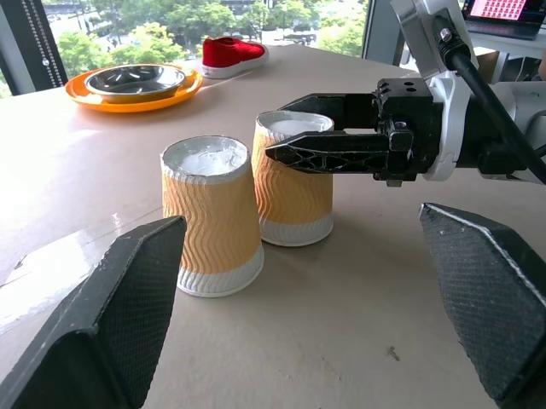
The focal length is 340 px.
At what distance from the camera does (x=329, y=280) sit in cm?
23.3

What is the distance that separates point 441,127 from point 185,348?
192mm

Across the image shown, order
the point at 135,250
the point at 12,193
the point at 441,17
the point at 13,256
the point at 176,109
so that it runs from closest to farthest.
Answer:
the point at 135,250 → the point at 441,17 → the point at 13,256 → the point at 12,193 → the point at 176,109

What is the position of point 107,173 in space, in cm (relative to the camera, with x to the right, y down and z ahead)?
(-17.1, -3.3, 34.4)

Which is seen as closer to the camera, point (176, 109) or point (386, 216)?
point (386, 216)

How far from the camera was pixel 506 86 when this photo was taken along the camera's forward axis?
0.631ft

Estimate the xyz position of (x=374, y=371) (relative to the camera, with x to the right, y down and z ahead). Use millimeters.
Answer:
(55, 91, 182)

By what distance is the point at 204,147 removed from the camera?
0.691 feet

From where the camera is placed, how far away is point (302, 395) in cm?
17.2

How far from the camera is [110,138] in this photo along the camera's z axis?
410mm

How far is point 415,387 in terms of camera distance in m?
0.18

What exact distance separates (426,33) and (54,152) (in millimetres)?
390

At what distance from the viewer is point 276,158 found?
0.21m

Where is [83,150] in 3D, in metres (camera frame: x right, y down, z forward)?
(-0.219, -0.064, 0.384)

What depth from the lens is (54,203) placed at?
299mm

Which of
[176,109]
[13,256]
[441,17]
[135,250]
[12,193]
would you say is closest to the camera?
[135,250]

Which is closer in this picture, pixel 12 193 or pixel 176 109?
pixel 12 193

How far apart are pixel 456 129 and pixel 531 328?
148mm

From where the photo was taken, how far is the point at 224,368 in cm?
18.2

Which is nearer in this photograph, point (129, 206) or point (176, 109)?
point (129, 206)

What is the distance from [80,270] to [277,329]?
0.14 meters

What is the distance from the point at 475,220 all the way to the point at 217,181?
5.40 inches

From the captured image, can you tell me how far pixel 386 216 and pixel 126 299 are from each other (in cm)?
26.0
